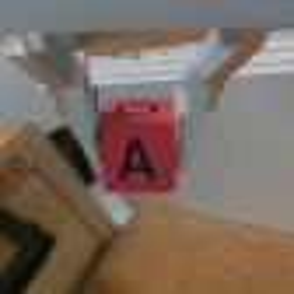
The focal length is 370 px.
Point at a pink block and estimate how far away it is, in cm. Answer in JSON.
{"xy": [138, 138], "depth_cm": 17.8}
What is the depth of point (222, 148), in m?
0.402
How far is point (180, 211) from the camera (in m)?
0.524
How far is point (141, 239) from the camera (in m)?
0.518
